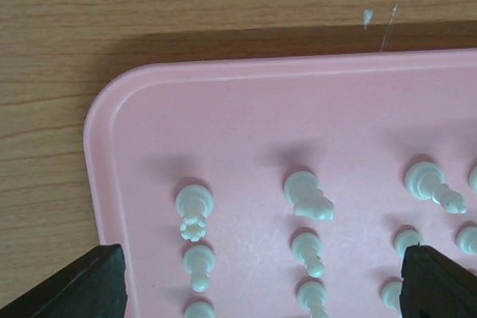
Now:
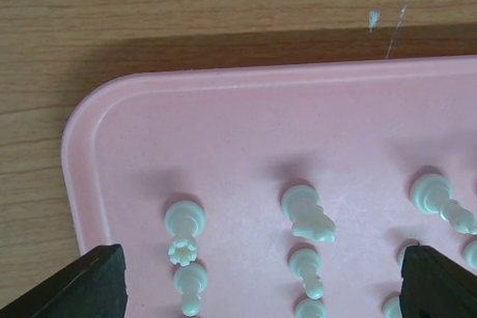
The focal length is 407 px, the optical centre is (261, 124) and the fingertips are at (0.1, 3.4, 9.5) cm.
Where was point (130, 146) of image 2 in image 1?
[145, 133]
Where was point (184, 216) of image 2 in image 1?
[194, 198]
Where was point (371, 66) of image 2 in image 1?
[367, 59]
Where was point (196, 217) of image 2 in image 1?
[205, 199]
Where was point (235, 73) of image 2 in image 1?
[242, 63]
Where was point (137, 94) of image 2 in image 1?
[152, 84]
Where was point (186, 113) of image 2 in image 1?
[196, 102]
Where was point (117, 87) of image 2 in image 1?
[134, 77]
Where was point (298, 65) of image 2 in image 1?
[299, 57]
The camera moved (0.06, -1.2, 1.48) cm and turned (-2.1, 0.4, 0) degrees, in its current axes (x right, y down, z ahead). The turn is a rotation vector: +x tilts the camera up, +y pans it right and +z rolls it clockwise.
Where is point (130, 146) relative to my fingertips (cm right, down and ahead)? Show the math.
In image 1: (145, 133)
Lens distortion: small
Without the rotation = (145, 133) rotated by (2.1, -0.4, 0) degrees = (142, 118)
Disparity in y = 118 - 146 = -28 px
Pixels from centre = 118 - 124 = -6 px
Depth = (focal length * move down - pixels from centre * move ahead) / disparity = (407 * (-1.2) - (-6) * 1.48) / (-28) = (-488.4 - (-8.88)) / (-28) = -479.52 / (-28) = 17.1 cm
Right of the camera = (x - centre x) * depth / focal length = (130 - 261) * 17.1 / 407 = -5.5 cm
Down from the camera = (y - centre y) * depth / focal length = (146 - 124) * 17.1 / 407 = 0.9 cm
Offset = (right, down, depth) - fingertips = (-5.5, 0.9, 17.1) - (0.1, 3.4, 9.5) = (-5.6, -2.5, 7.6) cm
Is that point where the fingertips would close? no
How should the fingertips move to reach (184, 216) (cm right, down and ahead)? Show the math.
In image 1: (194, 198)
Lens distortion: small
Without the rotation = (194, 198) rotated by (2.1, -0.4, 0) degrees = (191, 183)
Disparity in y = 183 - 216 = -33 px
Pixels from centre = 183 - 124 = 59 px
Depth = (focal length * move down - pixels from centre * move ahead) / disparity = (407 * (-1.2) - 59 * 1.48) / (-33) = (-488.4 - 87.32) / (-33) = -575.72 / (-33) = 17.4 cm
Right of the camera = (x - centre x) * depth / focal length = (184 - 261) * 17.4 / 407 = -3.3 cm
Down from the camera = (y - centre y) * depth / focal length = (216 - 124) * 17.4 / 407 = 3.9 cm
Offset = (right, down, depth) - fingertips = (-3.3, 3.9, 17.4) - (0.1, 3.4, 9.5) = (-3.4, 0.5, 7.9) cm
Is that point where the fingertips would close? no
